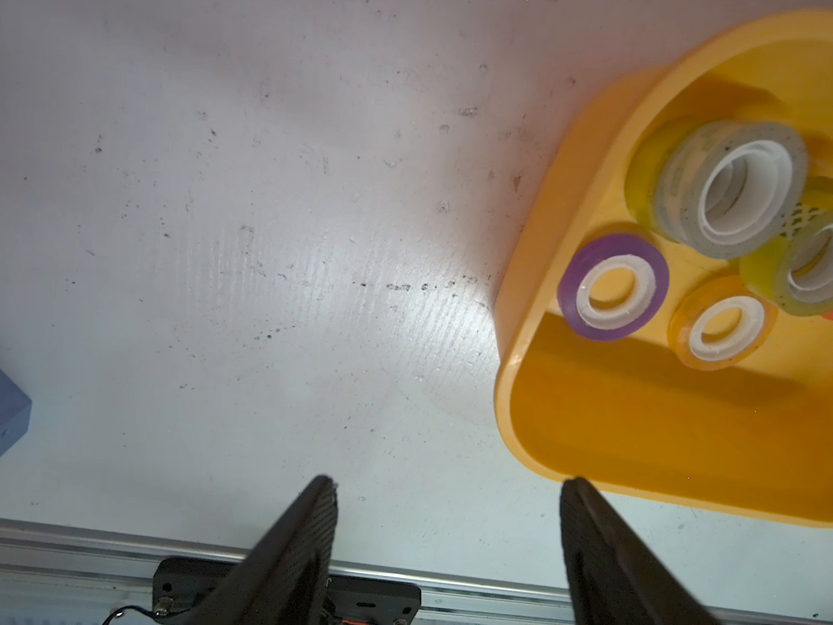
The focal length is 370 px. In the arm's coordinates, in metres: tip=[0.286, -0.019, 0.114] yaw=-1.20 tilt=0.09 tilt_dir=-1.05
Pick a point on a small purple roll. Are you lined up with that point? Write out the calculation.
Small purple roll: at (622, 250)
Where the gripper would land: (426, 300)
Gap right in the picture ≈ 0.094 m
Gap up in the picture ≈ 0.026 m
Picture right, in the arm's axes = (cos(yaw), sin(yaw)) = (cos(-1.20), sin(-1.20)) = (0.362, -0.932)
Picture up, in the arm's axes = (-sin(yaw), cos(yaw)) = (0.932, 0.362)
Move = gap right * picture right + gap up * picture up = 0.094 * (0.362, -0.932) + 0.026 * (0.932, 0.362) = (0.058, -0.078) m
Target = tip + move = (0.286, -0.019) + (0.058, -0.078) = (0.344, -0.097) m
Distance to move = sqrt(0.058^2 + (-0.078)^2) = 0.097 m
Lined up (within 0.02 m)? 0.097 >= 0.02, so no
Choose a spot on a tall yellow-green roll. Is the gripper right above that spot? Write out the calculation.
Tall yellow-green roll: at (816, 264)
Where the gripper would land: (426, 300)
Gap right in the picture ≈ 0.174 m
Gap up in the picture ≈ 0.023 m
Picture right, in the arm's axes = (cos(yaw), sin(yaw)) = (cos(-1.20), sin(-1.20)) = (0.362, -0.932)
Picture up, in the arm's axes = (-sin(yaw), cos(yaw)) = (0.932, 0.362)
Move = gap right * picture right + gap up * picture up = 0.174 * (0.362, -0.932) + 0.023 * (0.932, 0.362) = (0.084, -0.154) m
Target = tip + move = (0.286, -0.019) + (0.084, -0.154) = (0.370, -0.173) m
Distance to move = sqrt(0.084^2 + (-0.154)^2) = 0.175 m
Lined up (within 0.02 m)? 0.175 >= 0.02, so no
